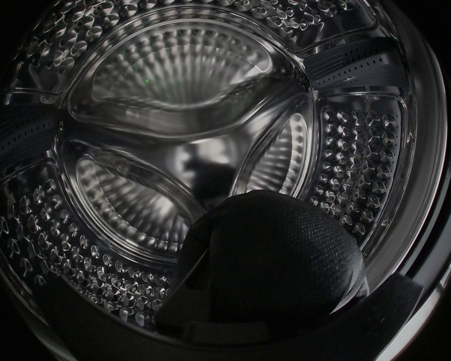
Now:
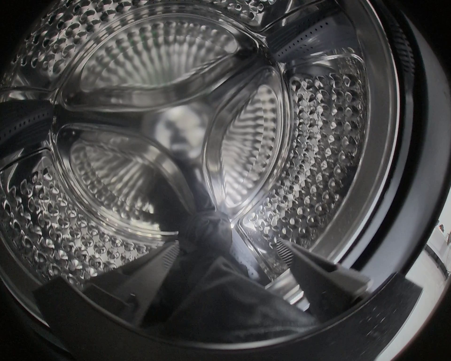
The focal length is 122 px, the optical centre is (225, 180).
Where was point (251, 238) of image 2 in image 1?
hidden
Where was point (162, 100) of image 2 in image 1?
[186, 129]
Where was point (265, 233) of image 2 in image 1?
hidden
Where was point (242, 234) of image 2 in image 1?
hidden
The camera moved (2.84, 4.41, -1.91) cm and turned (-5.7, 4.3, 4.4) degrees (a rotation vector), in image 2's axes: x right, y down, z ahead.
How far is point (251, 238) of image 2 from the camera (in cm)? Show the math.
In image 1: hidden, so can't triangulate
Estimated depth: about 27.3 cm
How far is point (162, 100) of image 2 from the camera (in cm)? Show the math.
In image 1: (186, 129)
Lens distortion: too large to triangulate
Estimated depth: about 14.3 cm
